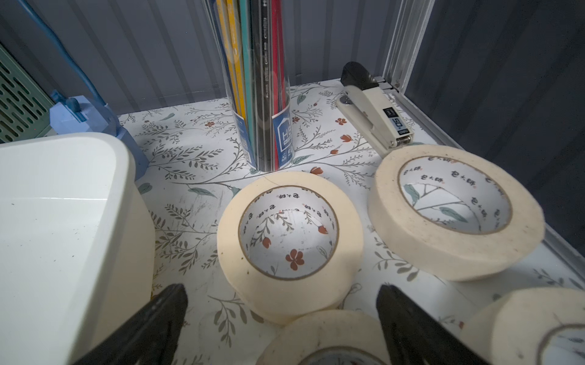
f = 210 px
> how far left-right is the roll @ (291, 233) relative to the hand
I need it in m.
right by 0.006 metres
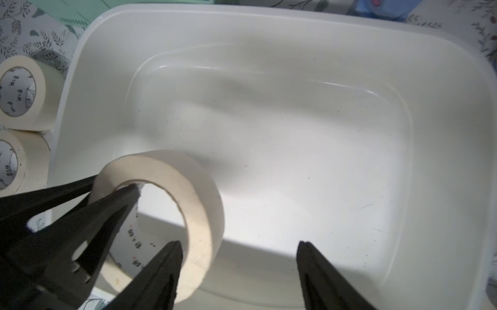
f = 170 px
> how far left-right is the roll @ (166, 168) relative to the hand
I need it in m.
left by 0.059 metres
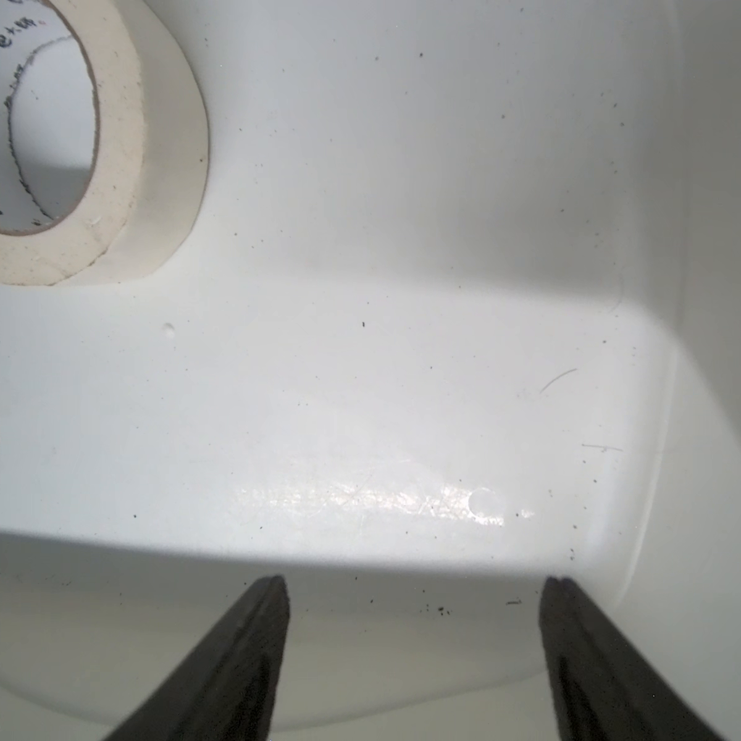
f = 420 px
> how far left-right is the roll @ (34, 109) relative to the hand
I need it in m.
left by 0.173 metres
